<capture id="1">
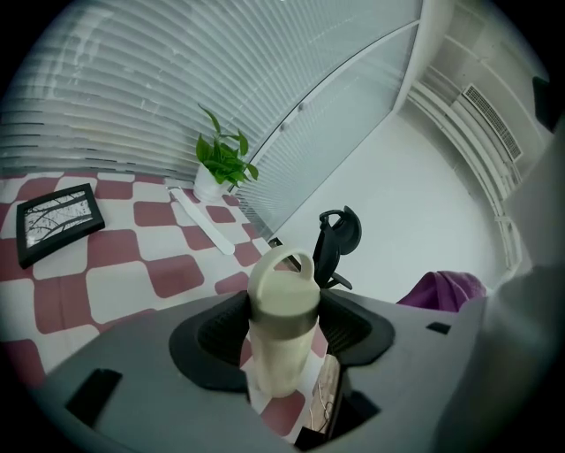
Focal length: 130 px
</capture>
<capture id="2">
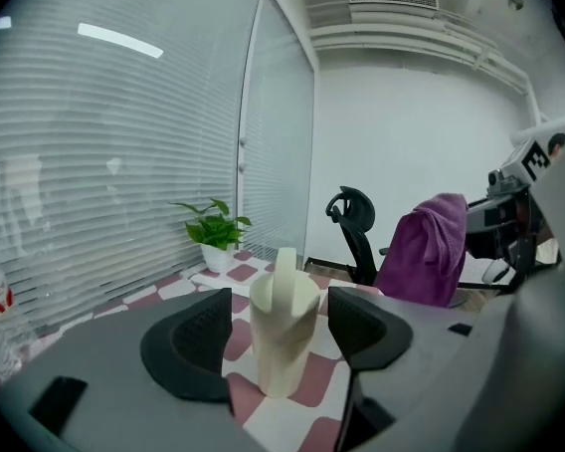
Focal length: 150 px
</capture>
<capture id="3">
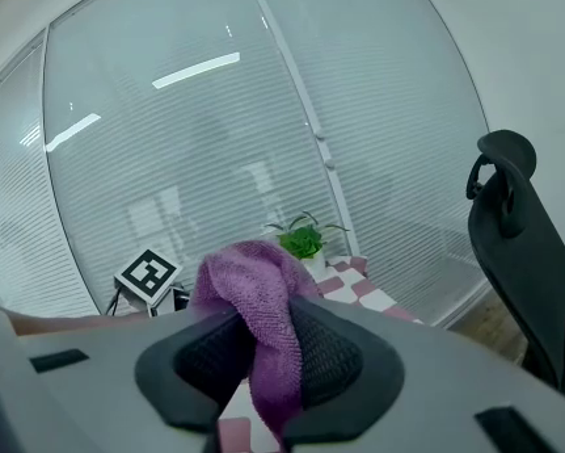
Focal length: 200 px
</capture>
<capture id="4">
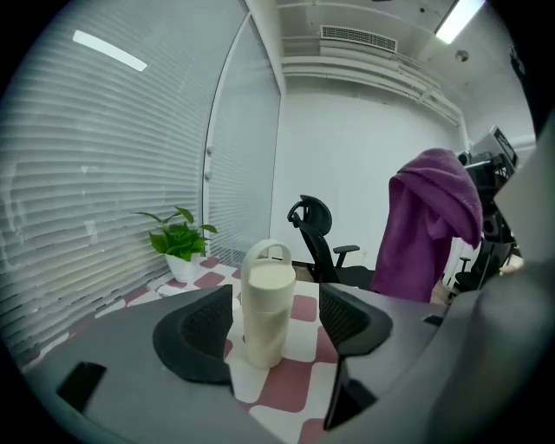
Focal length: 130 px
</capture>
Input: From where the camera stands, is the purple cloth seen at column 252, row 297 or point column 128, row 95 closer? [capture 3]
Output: The purple cloth seen at column 252, row 297
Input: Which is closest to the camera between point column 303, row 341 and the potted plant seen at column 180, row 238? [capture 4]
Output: Point column 303, row 341
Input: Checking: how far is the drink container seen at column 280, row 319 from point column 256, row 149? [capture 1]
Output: 556mm
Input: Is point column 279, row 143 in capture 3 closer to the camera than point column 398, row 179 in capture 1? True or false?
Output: True
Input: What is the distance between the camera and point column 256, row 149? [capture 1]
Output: 485mm
